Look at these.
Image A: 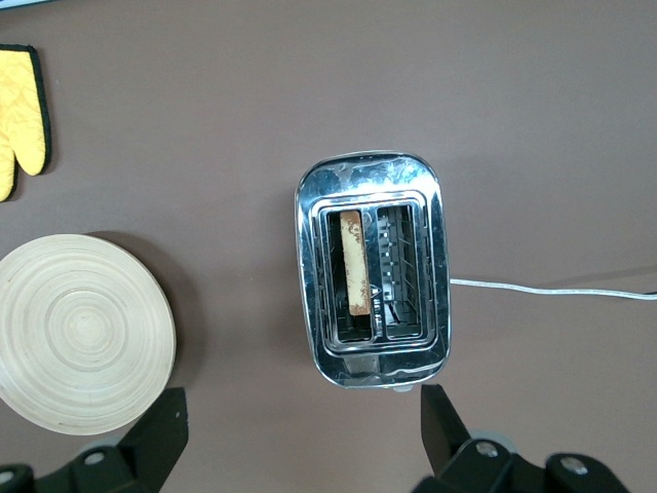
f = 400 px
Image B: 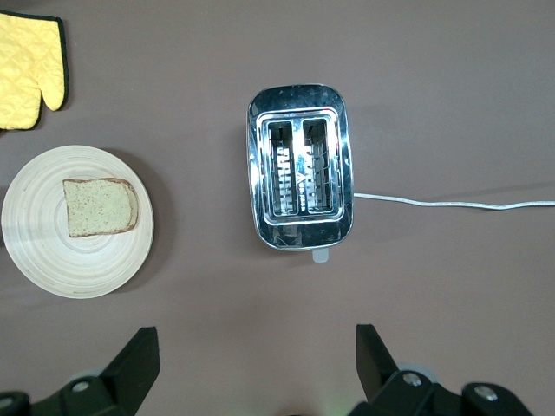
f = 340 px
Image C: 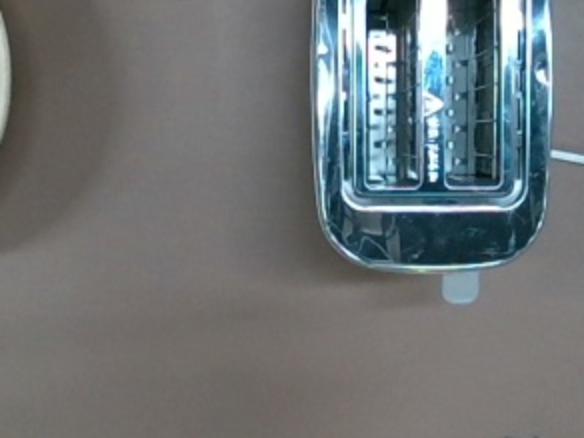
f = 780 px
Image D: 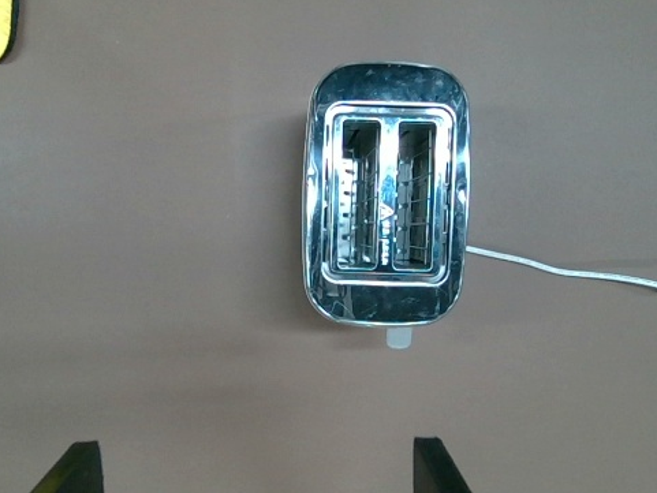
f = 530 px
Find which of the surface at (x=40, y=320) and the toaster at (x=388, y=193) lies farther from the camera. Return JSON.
{"value": "surface at (x=40, y=320)"}

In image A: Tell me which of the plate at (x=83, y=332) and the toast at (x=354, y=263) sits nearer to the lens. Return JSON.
{"value": "toast"}

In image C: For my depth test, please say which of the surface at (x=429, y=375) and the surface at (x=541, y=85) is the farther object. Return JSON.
{"value": "surface at (x=429, y=375)"}

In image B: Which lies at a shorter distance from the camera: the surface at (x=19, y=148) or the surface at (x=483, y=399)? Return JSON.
{"value": "surface at (x=483, y=399)"}

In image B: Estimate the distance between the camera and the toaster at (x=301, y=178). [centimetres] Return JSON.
{"value_cm": 50.6}

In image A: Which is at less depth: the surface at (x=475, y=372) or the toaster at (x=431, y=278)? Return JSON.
{"value": "toaster at (x=431, y=278)"}

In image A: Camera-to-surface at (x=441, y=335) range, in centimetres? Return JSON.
{"value_cm": 42.2}

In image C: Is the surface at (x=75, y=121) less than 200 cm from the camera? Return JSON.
{"value": true}

